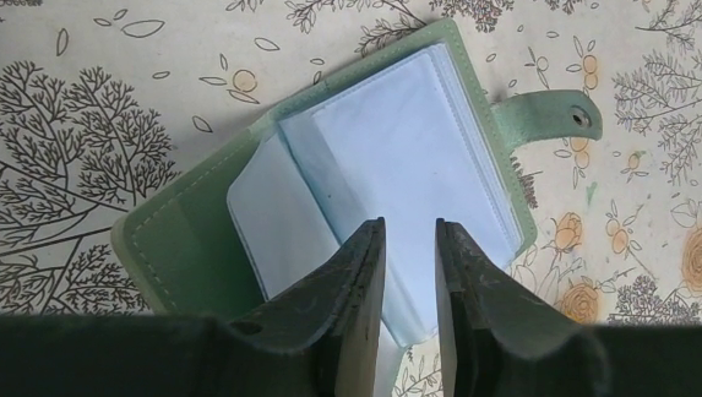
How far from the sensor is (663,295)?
10.81 inches

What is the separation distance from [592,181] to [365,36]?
5.32 inches

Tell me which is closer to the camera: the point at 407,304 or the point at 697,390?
the point at 697,390

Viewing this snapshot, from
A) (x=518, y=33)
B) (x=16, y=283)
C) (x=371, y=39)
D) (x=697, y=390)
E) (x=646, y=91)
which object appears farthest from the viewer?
(x=646, y=91)

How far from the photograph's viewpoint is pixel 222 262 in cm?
15.8

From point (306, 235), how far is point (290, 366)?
12.6cm

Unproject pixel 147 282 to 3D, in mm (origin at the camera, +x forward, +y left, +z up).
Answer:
(157, 56, -23)

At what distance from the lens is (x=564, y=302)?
9.50 inches

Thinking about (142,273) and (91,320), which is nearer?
(91,320)

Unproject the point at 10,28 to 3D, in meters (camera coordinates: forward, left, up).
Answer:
(0.147, 0.088, 0.045)

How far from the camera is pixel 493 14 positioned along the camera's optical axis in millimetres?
210

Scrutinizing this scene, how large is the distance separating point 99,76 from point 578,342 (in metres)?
0.156

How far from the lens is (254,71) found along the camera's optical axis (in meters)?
0.173

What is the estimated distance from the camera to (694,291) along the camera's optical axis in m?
0.288

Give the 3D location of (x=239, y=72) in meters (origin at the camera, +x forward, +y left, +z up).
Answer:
(0.171, 0.035, 0.040)

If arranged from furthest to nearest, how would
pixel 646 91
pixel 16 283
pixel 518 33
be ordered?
pixel 646 91 → pixel 518 33 → pixel 16 283

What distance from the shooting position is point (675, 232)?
276 millimetres

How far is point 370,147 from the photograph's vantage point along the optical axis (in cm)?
17.8

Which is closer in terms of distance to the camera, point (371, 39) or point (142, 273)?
point (142, 273)

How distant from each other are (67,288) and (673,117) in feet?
0.936

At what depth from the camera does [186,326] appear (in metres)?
0.035

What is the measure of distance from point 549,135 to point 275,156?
0.126m

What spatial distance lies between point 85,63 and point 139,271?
6.0 cm
